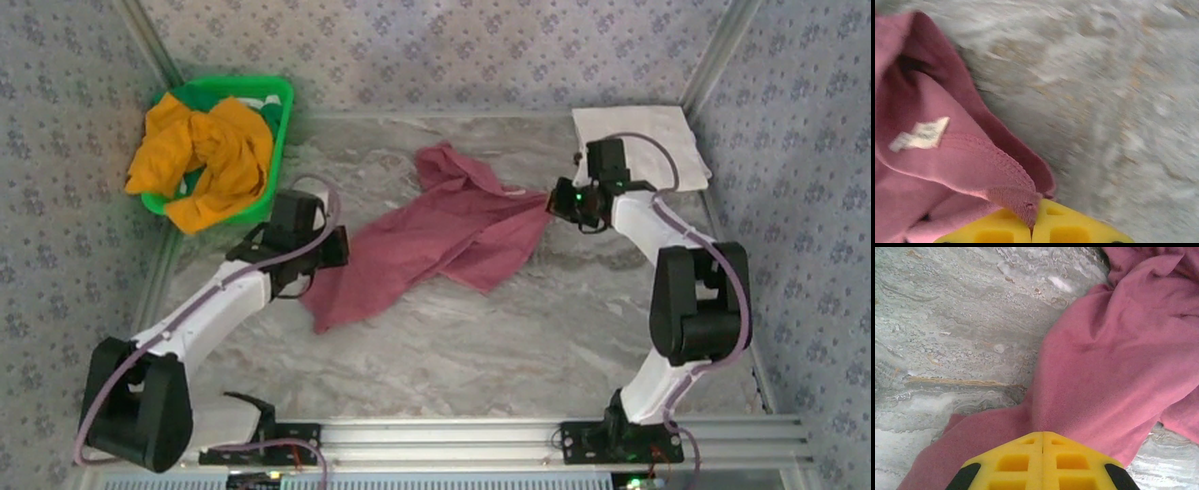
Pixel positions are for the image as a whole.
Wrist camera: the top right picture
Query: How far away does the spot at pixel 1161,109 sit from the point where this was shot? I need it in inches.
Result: 6.1 in.
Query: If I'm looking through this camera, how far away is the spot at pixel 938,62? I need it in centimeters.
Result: 18.9 cm.
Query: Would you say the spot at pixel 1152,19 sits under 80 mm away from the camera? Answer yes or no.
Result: No.
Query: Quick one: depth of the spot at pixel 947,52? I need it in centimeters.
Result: 19.1 cm.
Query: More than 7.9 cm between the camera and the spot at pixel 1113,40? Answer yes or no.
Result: Yes.
